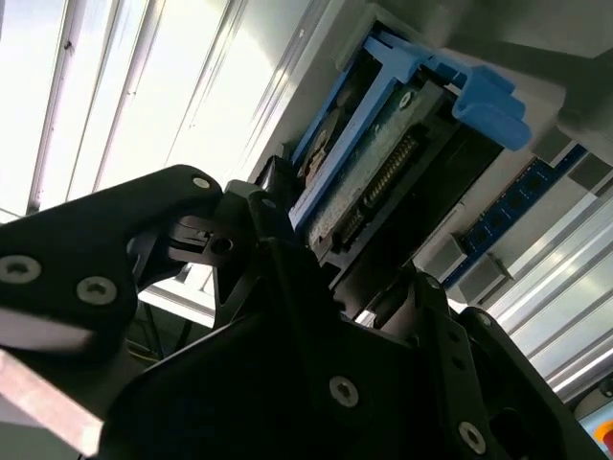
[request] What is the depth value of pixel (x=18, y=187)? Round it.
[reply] Around 27cm.
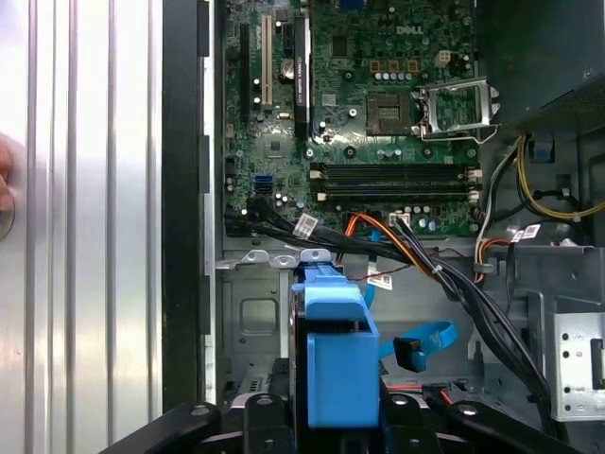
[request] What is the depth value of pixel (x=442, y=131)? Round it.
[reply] Around 35cm.
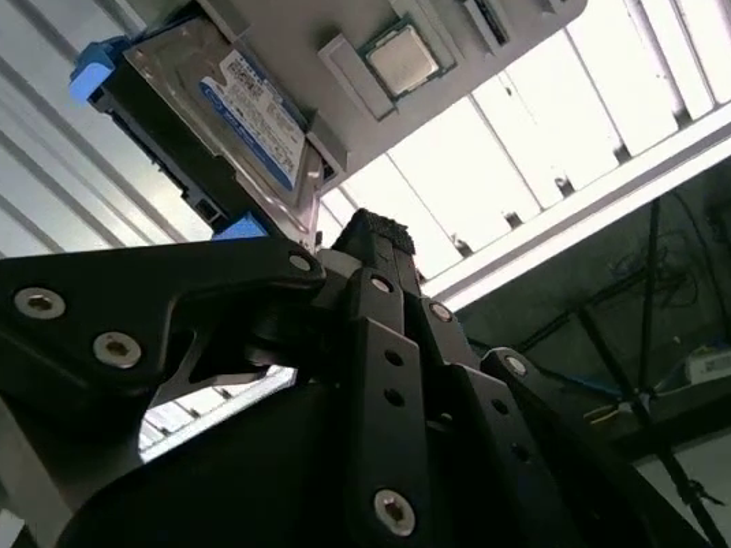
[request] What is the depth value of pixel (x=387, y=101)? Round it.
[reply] Around 32cm.
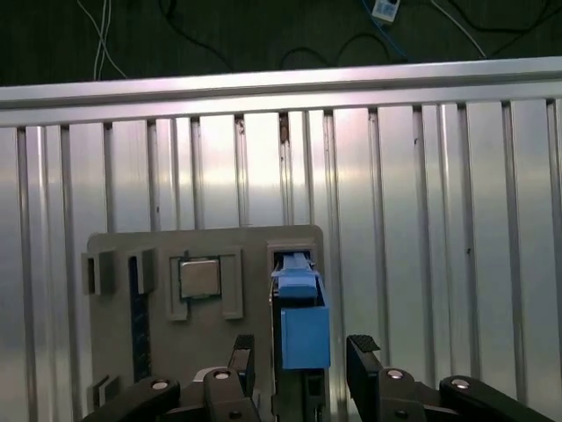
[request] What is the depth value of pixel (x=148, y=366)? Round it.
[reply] Around 30cm.
